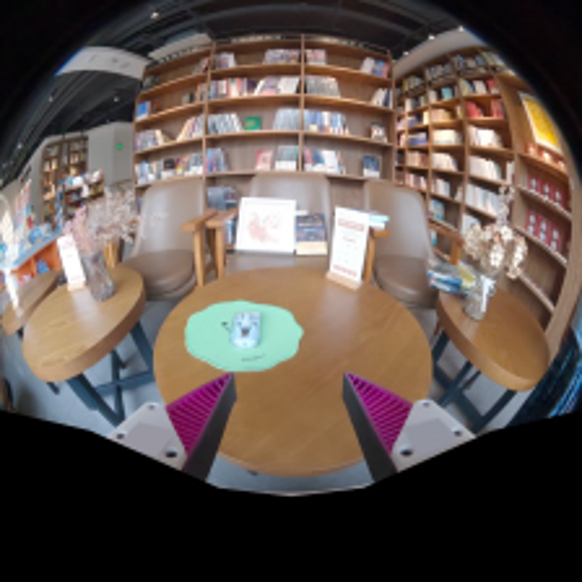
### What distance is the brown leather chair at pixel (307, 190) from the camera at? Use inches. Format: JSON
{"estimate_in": 46.4}

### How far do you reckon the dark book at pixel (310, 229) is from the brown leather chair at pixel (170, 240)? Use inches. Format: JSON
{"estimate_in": 32.0}

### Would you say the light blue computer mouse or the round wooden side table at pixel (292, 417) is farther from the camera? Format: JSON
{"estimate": "light blue computer mouse"}

